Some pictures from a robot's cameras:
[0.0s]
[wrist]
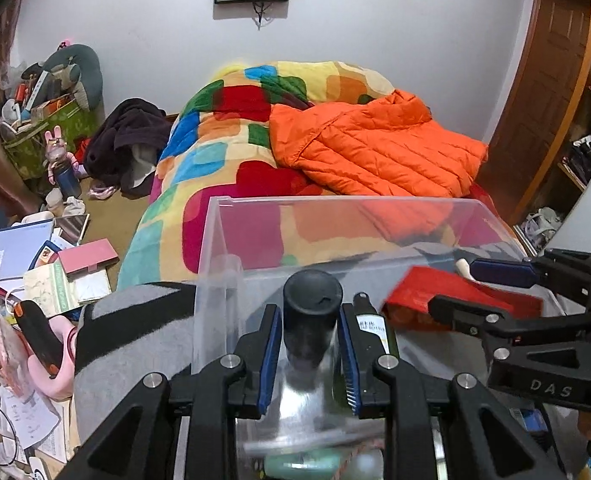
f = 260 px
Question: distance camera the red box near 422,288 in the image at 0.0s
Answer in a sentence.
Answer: The camera is 7.1 inches from the red box near 422,288 in the image at 0.0s.

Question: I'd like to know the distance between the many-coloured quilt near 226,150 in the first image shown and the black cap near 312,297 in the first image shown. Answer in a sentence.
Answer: They're about 19.8 inches apart.

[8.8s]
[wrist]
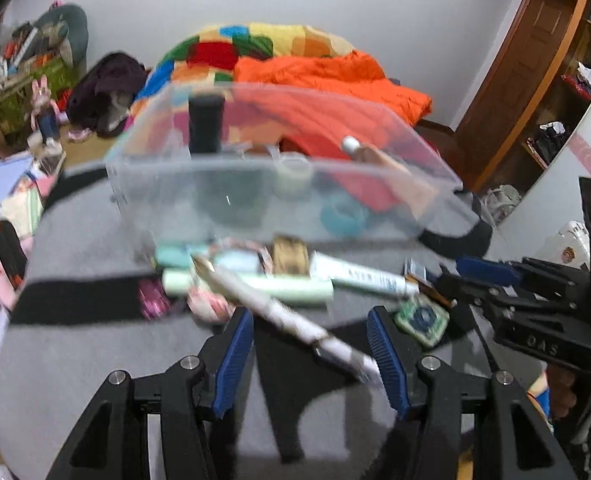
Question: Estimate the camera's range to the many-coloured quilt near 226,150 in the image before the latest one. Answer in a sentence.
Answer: It's 21.0 inches away.

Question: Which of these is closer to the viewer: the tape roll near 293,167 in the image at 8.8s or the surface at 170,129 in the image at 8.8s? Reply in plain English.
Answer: The tape roll near 293,167 in the image at 8.8s, I think.

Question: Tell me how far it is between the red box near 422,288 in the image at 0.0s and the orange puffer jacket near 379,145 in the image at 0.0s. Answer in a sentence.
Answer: It comes to 14.6 inches.

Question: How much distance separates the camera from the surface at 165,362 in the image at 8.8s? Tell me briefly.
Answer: 4.9 inches from the camera.

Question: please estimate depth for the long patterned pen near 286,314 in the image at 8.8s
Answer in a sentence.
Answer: The depth is 5.4 inches.

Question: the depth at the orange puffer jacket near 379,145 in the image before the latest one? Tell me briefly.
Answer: 18.4 inches from the camera.

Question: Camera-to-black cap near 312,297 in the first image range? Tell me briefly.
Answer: Looks like 4.2 inches.

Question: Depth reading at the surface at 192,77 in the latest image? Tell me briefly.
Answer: 22.2 inches, roughly.

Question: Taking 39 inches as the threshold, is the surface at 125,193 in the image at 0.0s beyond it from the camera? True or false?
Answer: false

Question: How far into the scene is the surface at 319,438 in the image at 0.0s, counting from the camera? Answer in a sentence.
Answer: It's roughly 5.1 inches from the lens.

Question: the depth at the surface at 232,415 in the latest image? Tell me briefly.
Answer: Close to 4.4 inches.

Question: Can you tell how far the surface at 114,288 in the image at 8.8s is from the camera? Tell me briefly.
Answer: Roughly 5.6 inches.

